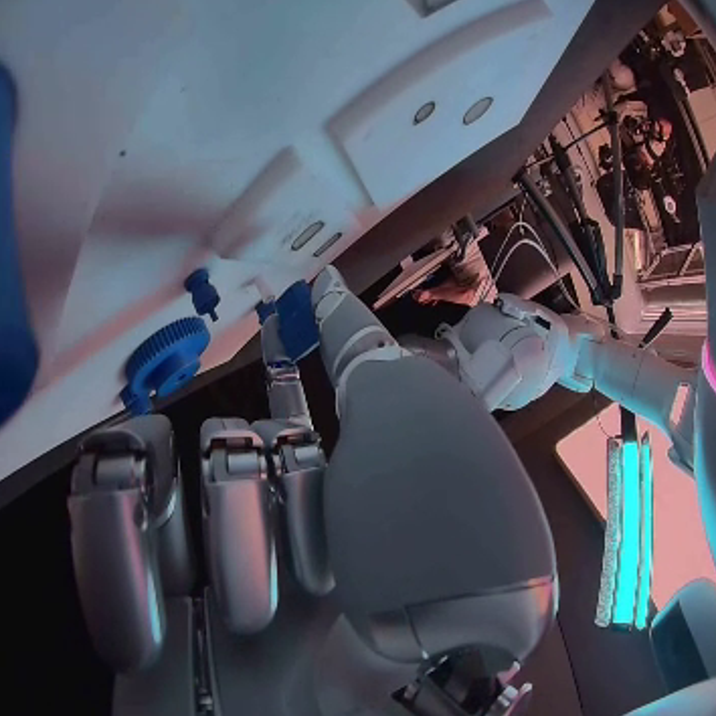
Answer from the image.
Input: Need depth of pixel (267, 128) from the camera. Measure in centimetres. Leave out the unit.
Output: 7.8
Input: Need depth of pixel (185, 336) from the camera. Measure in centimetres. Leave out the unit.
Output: 14.2
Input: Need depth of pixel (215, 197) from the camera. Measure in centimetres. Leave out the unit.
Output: 8.8
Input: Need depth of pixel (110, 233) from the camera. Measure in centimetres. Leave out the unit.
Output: 6.0
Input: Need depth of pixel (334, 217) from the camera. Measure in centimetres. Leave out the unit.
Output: 16.0
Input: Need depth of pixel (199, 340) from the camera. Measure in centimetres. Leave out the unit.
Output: 15.9
